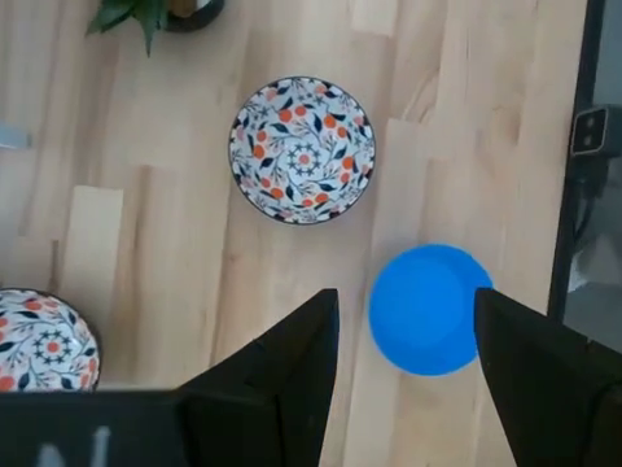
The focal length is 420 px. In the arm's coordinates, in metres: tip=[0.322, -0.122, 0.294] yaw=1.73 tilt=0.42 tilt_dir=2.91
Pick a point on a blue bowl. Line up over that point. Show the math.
Blue bowl: pixel (432, 309)
Where the gripper would land: (331, 270)
Error right in the image ≈ 0.100 m
Error up in the image ≈ -0.039 m
Image right, in the arm's axes = (cos(yaw), sin(yaw)) = (cos(1.73), sin(1.73)) = (-0.159, 0.987)
Image up, in the arm's axes = (-sin(yaw), cos(yaw)) = (-0.987, -0.159)
Move = error right · image right + error up · image up = 0.100 · (-0.159, 0.987) + (-0.039) · (-0.987, -0.159) = (0.023, 0.105) m
Goal = tip + move = (0.322, -0.122) + (0.023, 0.105) = (0.345, -0.017) m
Distance to move = √(0.023² + 0.105²) = 0.107 m
Lined up to begin with (within 0.02 m)? 0.107 ≥ 0.02, so no
